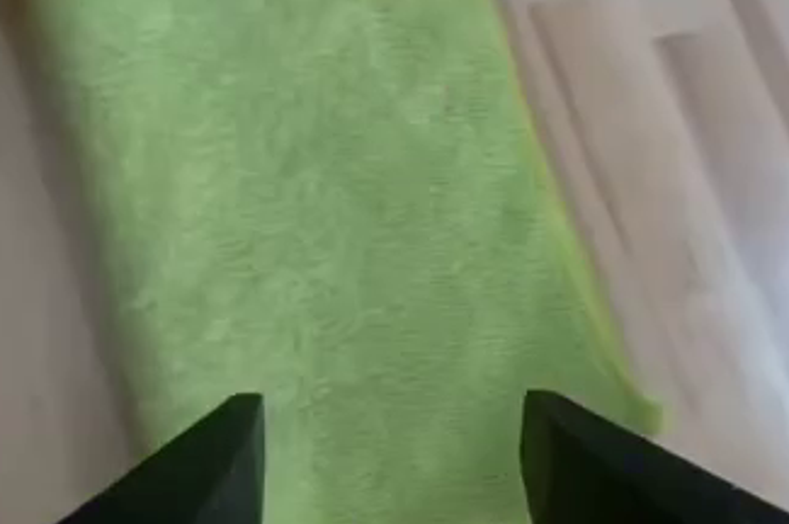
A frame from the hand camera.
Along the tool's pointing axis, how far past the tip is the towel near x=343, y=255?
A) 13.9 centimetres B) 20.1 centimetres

A

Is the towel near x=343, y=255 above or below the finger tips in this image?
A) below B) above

B

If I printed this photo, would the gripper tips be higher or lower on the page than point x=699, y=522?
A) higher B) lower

A

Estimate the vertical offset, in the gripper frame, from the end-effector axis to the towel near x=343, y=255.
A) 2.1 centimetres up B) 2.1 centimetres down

B

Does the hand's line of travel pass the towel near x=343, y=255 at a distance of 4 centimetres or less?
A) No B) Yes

B

